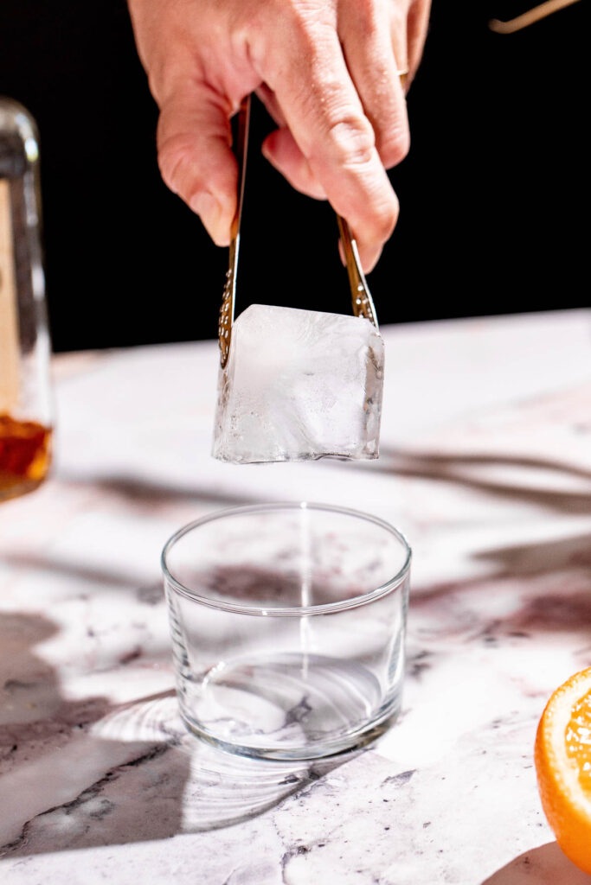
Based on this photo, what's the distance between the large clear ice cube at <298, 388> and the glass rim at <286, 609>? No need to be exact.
7 cm
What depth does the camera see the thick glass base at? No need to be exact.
56 cm
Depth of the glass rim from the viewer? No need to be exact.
50 cm
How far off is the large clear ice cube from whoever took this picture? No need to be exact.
52 cm
